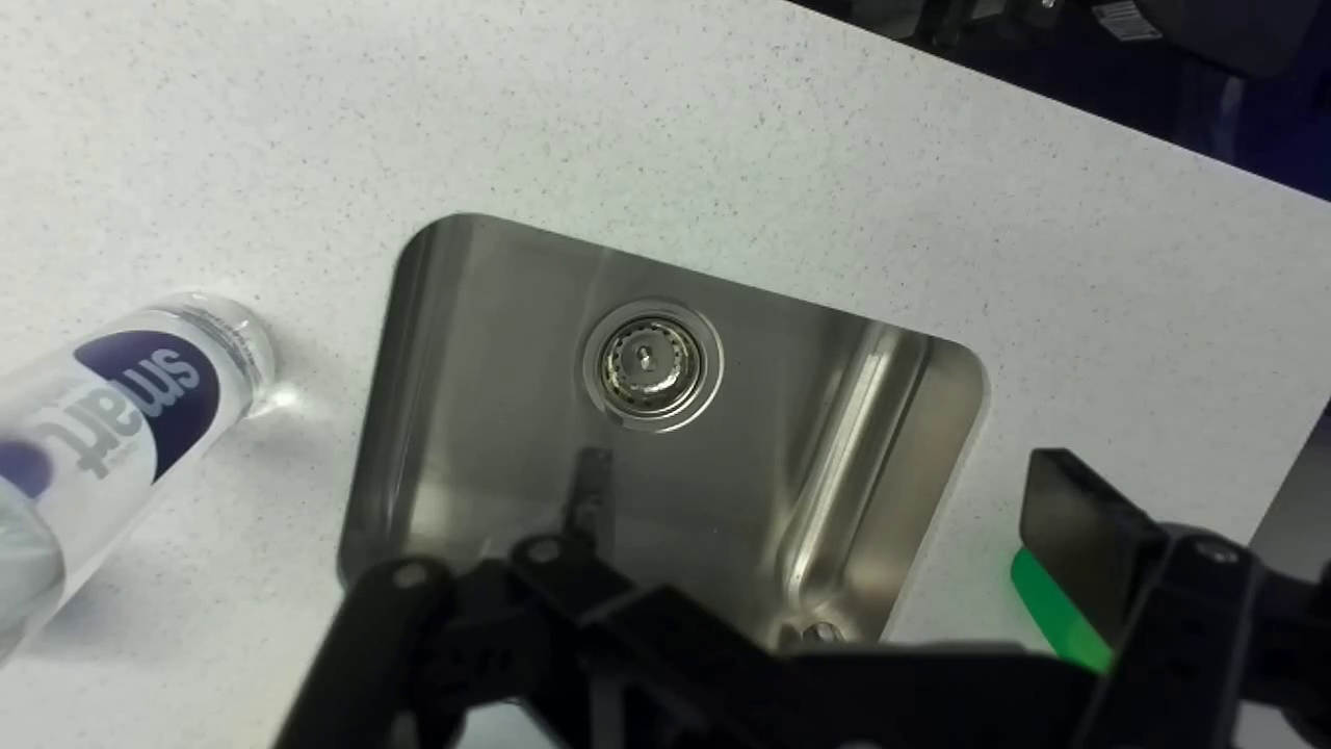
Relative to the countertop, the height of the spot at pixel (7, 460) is 19.6 centimeters.
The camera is 43.7 centimeters above the countertop.
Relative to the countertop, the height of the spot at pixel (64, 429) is 17.1 centimeters.
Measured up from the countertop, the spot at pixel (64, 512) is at 19.6 centimeters.
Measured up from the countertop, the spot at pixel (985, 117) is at 0.0 centimeters.
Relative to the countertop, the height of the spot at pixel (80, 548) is 19.5 centimeters.
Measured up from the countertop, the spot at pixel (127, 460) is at 16.1 centimeters.
